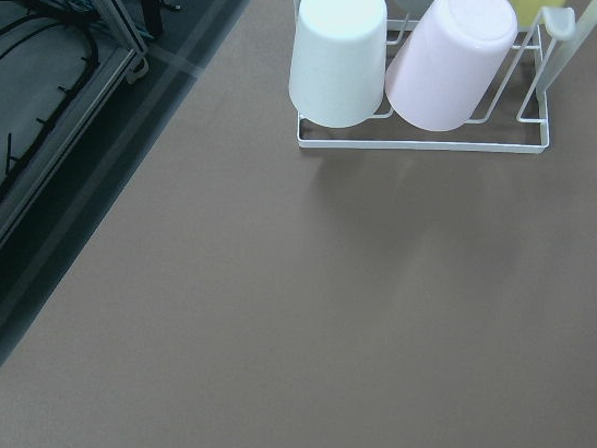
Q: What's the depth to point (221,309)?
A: 440 mm.
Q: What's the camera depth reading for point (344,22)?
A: 324 mm.
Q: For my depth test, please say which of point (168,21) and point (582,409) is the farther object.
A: Point (168,21).
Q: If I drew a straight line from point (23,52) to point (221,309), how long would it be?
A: 1261 mm.
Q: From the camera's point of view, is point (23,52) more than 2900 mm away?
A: No.
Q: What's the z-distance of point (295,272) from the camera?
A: 446 mm.
